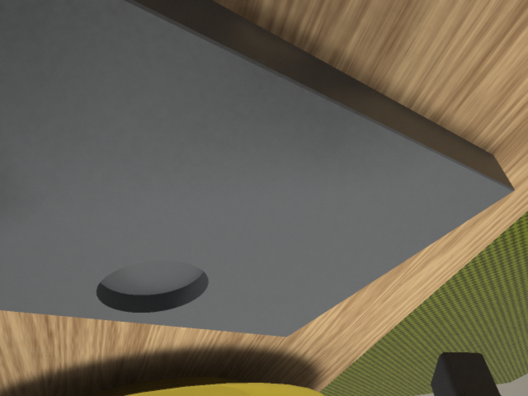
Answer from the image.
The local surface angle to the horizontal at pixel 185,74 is 0 deg.
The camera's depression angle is 35 deg.
